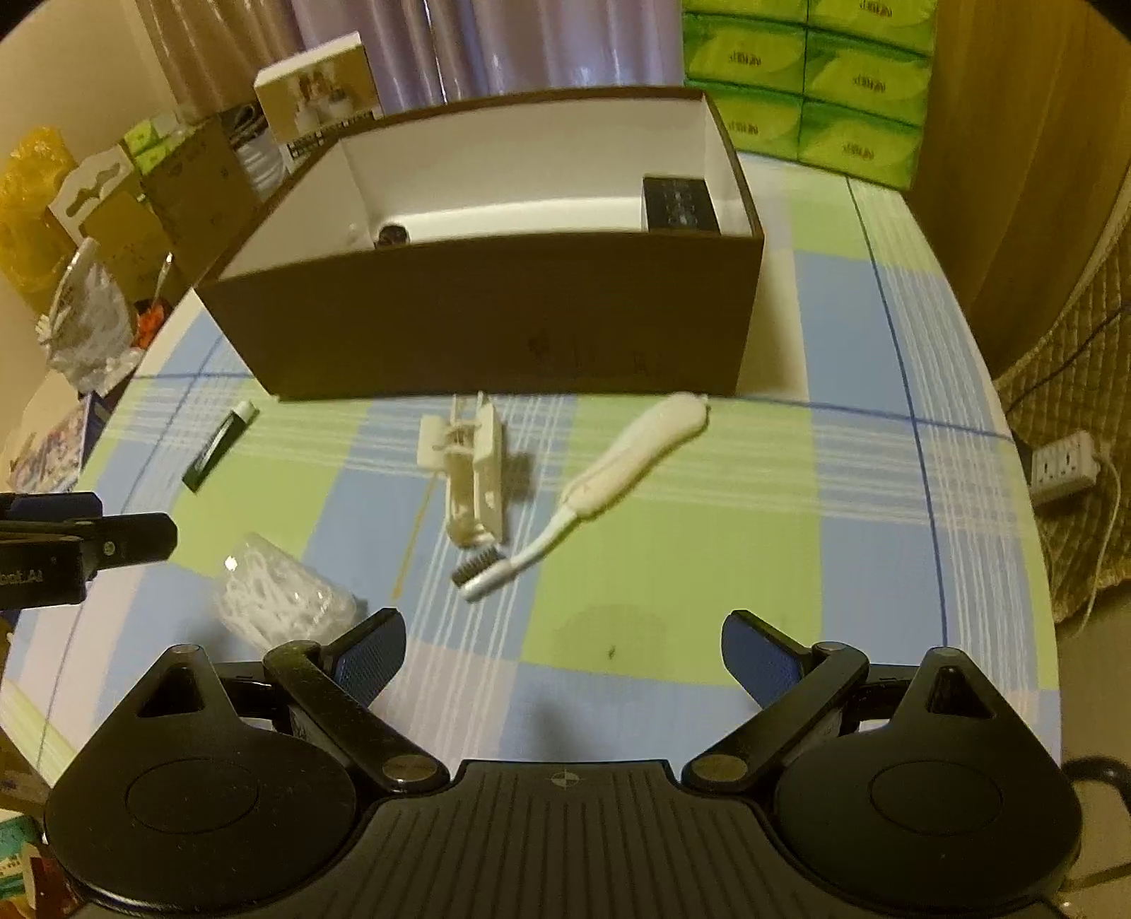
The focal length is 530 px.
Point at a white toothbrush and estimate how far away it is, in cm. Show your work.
Location: (673, 419)
Edges: (461, 593), (701, 398)
Span in pixels = √((701 − 461)² + (593 − 398)²) = 309 px
Physical span ≈ 17.7 cm
Distance from the camera = focal length × physical span / span in pixels = 530 × 17.7 / 309 = 30.4 cm
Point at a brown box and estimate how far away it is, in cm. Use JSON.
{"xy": [531, 278], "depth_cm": 25.3}
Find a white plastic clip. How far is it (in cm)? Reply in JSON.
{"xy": [461, 448], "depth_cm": 26.7}
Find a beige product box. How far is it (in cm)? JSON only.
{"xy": [316, 94], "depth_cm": 42.6}
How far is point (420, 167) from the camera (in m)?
0.423
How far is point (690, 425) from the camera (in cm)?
30.2
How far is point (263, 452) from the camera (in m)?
0.344
